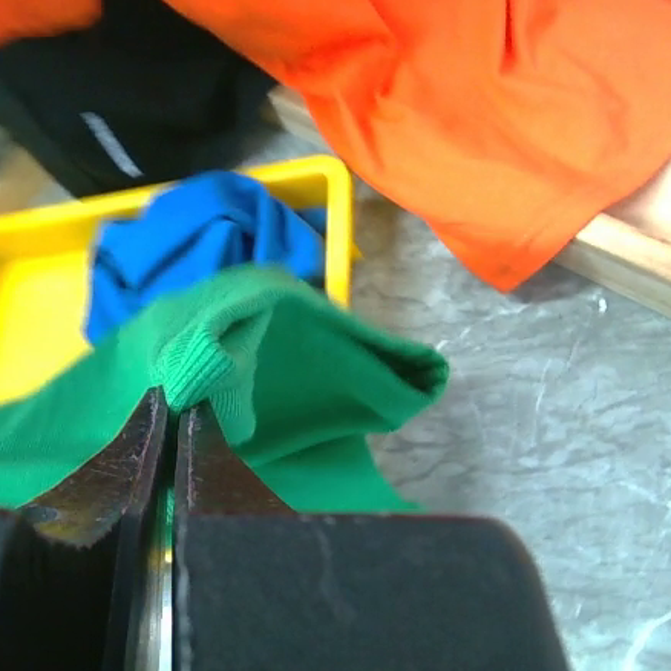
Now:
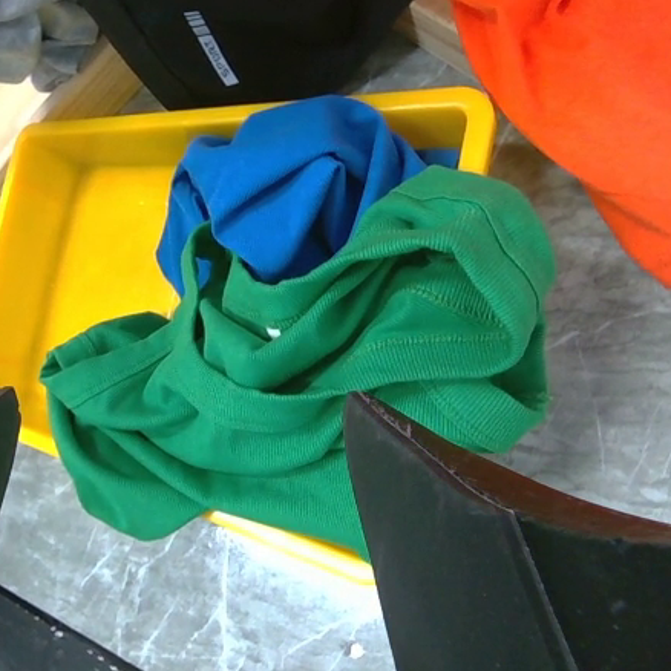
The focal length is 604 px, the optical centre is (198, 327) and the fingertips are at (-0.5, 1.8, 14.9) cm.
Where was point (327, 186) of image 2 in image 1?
[226, 242]
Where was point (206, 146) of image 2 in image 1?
[117, 225]
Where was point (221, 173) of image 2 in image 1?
[135, 245]
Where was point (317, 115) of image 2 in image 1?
[209, 187]
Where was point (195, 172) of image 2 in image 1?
[112, 247]
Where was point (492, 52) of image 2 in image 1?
[338, 128]
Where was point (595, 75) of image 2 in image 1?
[416, 139]
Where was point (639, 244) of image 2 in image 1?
[475, 262]
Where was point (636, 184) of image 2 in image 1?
[461, 216]
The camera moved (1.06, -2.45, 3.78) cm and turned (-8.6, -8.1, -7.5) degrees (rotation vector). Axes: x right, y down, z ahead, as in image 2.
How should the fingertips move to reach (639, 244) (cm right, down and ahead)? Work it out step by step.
Match in image 1: (475, 262)
Lens distortion: small
Corrected for the turn = (475, 262) rotated by (8.6, 8.1, 7.5) degrees = (608, 206)
Disparity in y = 206 − 244 = -38 px
Pixels from centre = 206 − 327 = -121 px
Depth = (focal length × move down − pixels from centre × move ahead) / disparity = (604 × (-2.45) − (-121) × 3.78) / (-38) = (-1479.8 − (-457.38)) / (-38) = -1022.42 / (-38) = 26.9 cm
Right of the camera ≈ 19.9 cm
Down from the camera ≈ -3.7 cm
From the fingertips = (right, down, depth) − fingertips = (19.9, -3.7, 26.9) − (-0.5, 1.8, 14.9) = (20.4, -5.5, 12.0) cm
Between the fingers? no
